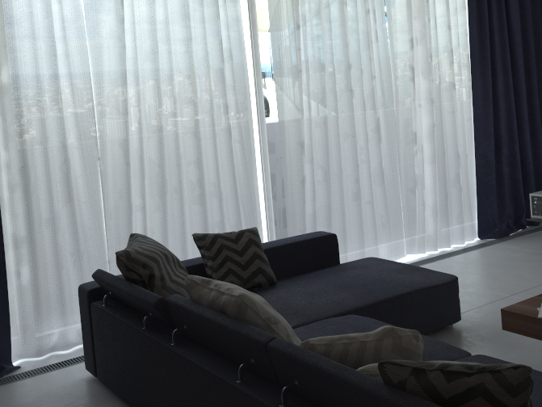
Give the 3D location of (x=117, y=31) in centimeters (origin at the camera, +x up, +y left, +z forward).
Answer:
(106, 95, 442)

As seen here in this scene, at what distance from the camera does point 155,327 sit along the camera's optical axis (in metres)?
3.29

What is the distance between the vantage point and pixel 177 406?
9.88ft

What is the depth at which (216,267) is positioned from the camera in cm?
408

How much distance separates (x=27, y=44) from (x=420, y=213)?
3.31m

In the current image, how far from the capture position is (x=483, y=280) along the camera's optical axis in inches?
199

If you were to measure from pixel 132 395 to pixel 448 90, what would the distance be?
3.76 meters

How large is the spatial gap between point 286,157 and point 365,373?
3.12 meters

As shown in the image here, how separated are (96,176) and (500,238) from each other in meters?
3.61

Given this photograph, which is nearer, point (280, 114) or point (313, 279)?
point (313, 279)

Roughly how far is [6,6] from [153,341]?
7.16 feet

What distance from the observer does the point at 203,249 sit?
13.6 feet

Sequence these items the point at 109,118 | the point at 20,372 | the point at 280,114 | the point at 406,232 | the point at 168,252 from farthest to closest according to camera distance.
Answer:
the point at 406,232, the point at 280,114, the point at 109,118, the point at 20,372, the point at 168,252

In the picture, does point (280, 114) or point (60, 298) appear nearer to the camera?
point (60, 298)

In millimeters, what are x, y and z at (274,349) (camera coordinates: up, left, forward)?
(-473, -14, 2409)

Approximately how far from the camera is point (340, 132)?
5.43 meters

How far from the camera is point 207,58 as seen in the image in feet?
15.7

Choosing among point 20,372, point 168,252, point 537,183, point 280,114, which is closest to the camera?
point 168,252

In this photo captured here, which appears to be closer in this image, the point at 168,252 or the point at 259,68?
the point at 168,252

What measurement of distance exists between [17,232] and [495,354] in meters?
2.76

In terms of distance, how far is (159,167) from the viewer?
4.67 metres

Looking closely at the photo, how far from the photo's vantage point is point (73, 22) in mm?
4319

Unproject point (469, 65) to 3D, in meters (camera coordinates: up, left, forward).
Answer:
(1.20, -1.73, 6.04)
